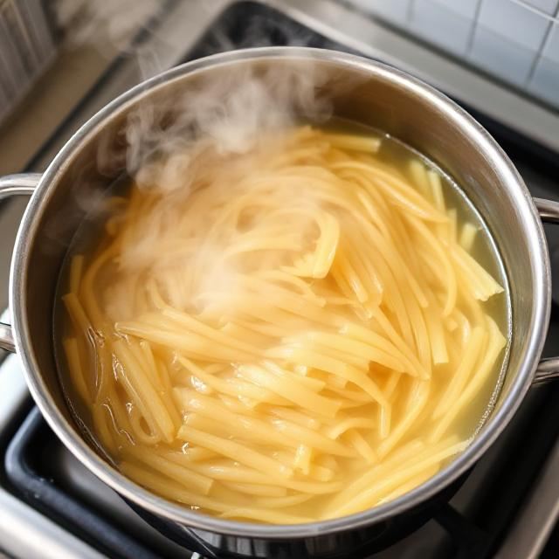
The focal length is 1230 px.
- width (the pot rim at (307, 527)): 222 mm
- width of the pot interior at (353, 105) in scene: 233 mm
- the pot rim at (307, 527) depth: 470 mm
- d(the pot rim at (307, 527), the pot interior at (353, 105)): 238 mm
